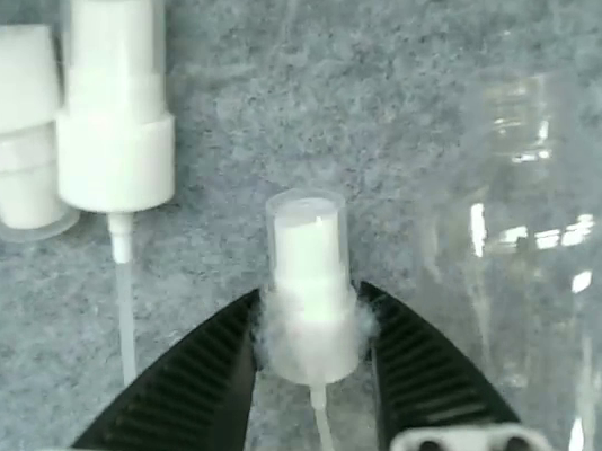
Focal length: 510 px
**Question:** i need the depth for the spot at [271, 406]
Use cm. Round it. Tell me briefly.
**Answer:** Looks like 15 centimeters.

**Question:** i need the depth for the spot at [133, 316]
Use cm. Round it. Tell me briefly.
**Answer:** Looks like 13 centimeters.

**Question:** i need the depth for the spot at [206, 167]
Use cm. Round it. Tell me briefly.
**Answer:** Looks like 12 centimeters.

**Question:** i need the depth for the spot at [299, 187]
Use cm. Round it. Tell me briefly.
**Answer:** Looks like 12 centimeters.

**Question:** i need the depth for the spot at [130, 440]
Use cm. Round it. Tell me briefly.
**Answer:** Looks like 8 centimeters.

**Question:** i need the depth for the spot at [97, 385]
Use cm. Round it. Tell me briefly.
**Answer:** Looks like 14 centimeters.

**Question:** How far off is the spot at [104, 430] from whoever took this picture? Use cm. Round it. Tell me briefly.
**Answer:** Maybe 8 centimeters.

